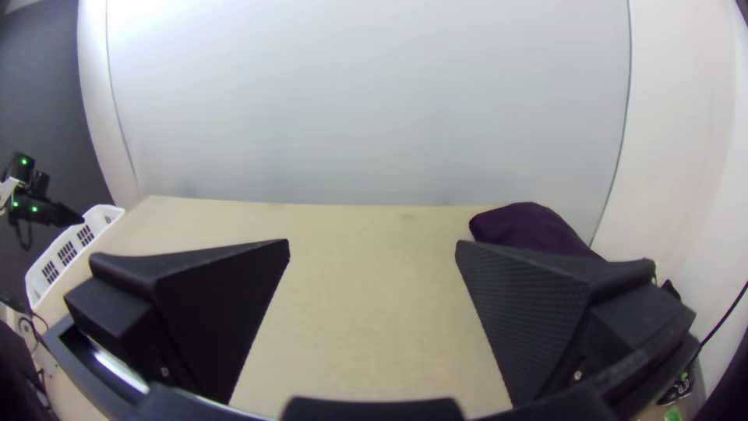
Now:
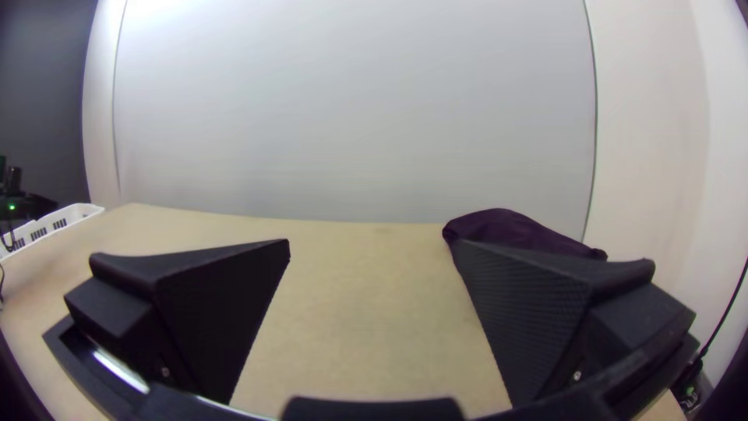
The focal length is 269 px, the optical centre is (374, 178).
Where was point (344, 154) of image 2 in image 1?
[363, 131]
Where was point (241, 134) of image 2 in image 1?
[252, 111]
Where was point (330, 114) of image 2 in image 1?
[346, 89]
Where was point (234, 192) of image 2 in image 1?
[251, 169]
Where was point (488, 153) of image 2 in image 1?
[515, 133]
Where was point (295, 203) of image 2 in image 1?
[314, 179]
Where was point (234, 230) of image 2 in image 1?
[255, 221]
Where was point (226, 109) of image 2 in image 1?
[233, 86]
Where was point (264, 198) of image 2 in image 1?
[282, 174]
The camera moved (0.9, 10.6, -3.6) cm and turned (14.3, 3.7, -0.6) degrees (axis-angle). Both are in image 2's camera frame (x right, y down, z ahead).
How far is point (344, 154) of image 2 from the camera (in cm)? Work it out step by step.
Same point in image 1: (363, 131)
Lens distortion: small
Without the rotation = (363, 131) rotated by (-14.3, -3.7, 0.6) degrees = (346, 198)
Parallax in y = 198 - 154 = 44 px
Pixels from centre = 198 - 178 = 20 px
Depth = (focal length * move down - pixels from centre * move ahead) / parallax = (269 * 10.6 - 20 * (-3.6)) / 44 = (2851.4 - (-72)) / 44 = 2923.4 / 44 = 66.4 cm
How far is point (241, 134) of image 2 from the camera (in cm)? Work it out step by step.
Same point in image 1: (252, 111)
Lens distortion: too large to triangulate
Depth by eye ≈ 69.3 cm
